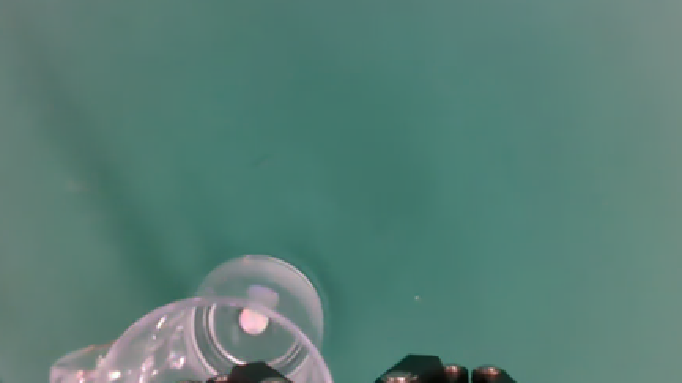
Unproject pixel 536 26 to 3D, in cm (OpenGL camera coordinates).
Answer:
(10.4, 8.8, -37.7)

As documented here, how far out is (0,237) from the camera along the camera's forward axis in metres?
0.391

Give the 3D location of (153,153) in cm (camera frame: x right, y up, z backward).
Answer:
(-10.1, 2.0, -38.5)

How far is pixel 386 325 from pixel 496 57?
15.7 centimetres

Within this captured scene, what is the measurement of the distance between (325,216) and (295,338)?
68 mm

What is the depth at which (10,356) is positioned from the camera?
1.303ft

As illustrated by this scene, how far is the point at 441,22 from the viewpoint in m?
0.377

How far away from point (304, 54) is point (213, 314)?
148mm

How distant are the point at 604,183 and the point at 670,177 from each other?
0.116 feet

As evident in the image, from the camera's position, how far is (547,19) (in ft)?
1.235

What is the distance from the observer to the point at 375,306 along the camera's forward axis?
393mm

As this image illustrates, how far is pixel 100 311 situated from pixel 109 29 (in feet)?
0.503

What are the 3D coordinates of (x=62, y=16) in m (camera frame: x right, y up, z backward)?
(-0.148, 0.093, -0.378)

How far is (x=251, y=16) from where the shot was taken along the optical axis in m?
0.377

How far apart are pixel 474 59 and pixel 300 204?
0.122 metres

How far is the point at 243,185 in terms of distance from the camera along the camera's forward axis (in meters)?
0.387

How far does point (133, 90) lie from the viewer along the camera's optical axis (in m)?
0.382

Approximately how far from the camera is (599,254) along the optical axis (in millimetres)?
389
